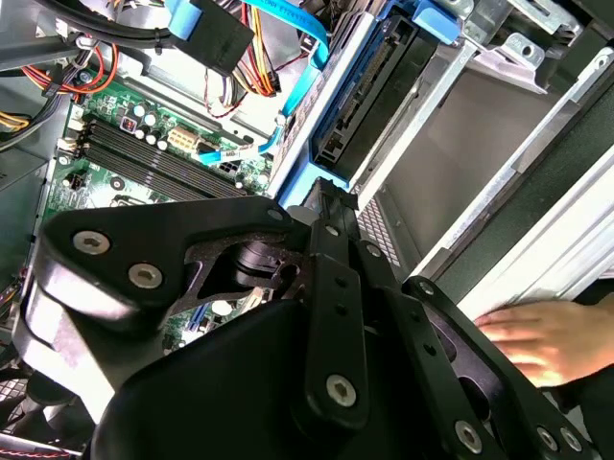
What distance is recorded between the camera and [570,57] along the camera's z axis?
136 millimetres

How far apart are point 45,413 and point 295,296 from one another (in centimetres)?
31.0

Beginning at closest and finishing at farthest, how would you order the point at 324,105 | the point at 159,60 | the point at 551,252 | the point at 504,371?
the point at 504,371, the point at 324,105, the point at 159,60, the point at 551,252

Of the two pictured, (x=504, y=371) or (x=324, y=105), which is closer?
(x=504, y=371)

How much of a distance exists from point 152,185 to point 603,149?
29.9 centimetres

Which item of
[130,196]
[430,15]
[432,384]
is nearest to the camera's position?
[432,384]

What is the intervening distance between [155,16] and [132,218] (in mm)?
239

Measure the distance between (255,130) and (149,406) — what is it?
0.921ft

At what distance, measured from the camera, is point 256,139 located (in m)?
0.315

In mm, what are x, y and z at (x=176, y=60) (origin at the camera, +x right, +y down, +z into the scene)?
(-97, -126, 284)

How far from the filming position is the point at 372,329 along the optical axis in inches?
3.74

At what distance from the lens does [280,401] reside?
65mm

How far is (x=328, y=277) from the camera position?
0.299ft

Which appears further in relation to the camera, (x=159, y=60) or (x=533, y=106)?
(x=159, y=60)

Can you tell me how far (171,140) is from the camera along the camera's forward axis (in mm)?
292

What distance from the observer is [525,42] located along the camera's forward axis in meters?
0.142

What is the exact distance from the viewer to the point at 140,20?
0.264 m

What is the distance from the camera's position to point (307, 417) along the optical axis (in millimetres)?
60

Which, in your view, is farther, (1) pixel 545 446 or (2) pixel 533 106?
(2) pixel 533 106

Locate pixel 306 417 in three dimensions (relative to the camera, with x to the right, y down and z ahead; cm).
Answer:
(0.0, 3.0, 6.0)

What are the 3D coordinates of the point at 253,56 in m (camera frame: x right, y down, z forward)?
(-0.031, -0.103, 0.227)

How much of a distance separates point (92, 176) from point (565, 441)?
0.347m

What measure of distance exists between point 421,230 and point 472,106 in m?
0.085
